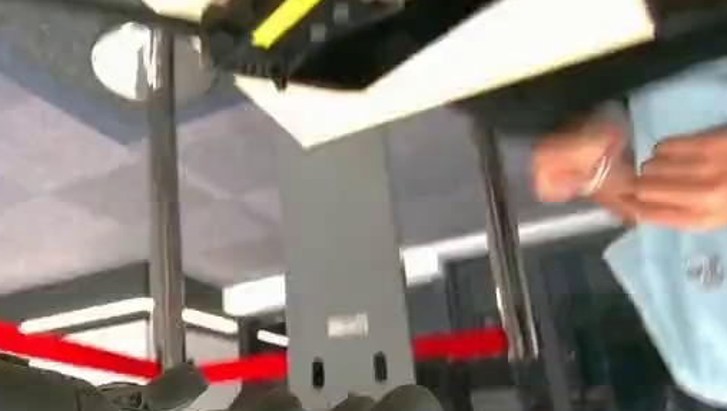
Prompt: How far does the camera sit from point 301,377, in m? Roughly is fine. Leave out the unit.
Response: 0.99

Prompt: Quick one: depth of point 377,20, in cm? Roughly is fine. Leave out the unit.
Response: 39

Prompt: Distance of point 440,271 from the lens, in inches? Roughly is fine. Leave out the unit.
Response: 149

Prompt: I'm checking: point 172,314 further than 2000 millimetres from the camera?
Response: Nope

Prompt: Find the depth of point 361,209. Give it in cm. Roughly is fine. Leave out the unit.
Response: 112

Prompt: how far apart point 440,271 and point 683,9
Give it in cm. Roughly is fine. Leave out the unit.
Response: 332

